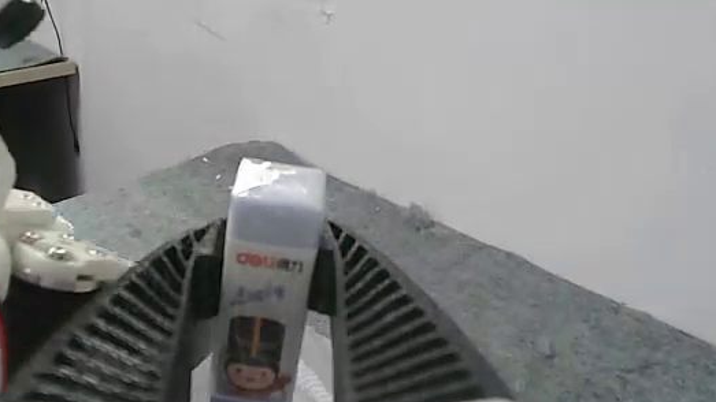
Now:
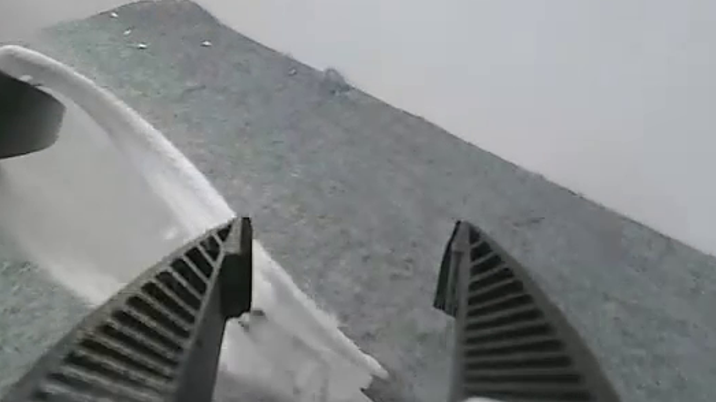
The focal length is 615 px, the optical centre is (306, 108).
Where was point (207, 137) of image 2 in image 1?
hidden
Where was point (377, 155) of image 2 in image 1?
[470, 295]
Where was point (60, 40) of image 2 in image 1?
[158, 189]
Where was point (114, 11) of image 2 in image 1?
[205, 156]
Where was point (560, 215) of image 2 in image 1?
[675, 357]
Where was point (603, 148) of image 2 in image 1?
[711, 281]
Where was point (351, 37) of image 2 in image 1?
[432, 172]
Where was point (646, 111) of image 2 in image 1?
out of view
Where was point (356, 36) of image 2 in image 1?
[437, 171]
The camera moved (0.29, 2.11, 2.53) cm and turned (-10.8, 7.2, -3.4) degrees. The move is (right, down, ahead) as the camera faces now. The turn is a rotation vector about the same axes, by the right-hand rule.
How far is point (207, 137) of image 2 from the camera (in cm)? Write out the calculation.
In image 1: hidden, so can't triangulate
Depth ≈ 51.8 cm
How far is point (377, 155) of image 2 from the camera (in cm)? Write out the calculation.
In image 1: (470, 295)
Lens distortion: small
Corrected for the turn = (470, 295) rotated by (10.8, -7.2, 3.4) degrees = (377, 177)
Parallax in y = 177 - 155 = 22 px
Pixels from centre = 177 - 108 = 69 px
Depth = (focal length × move down - pixels from centre × move ahead) / parallax = (615 × 2.11 - 69 × 2.53) / 22 = (1297.65 - 174.57) / 22 = 1123.08 / 22 = 51.0 cm
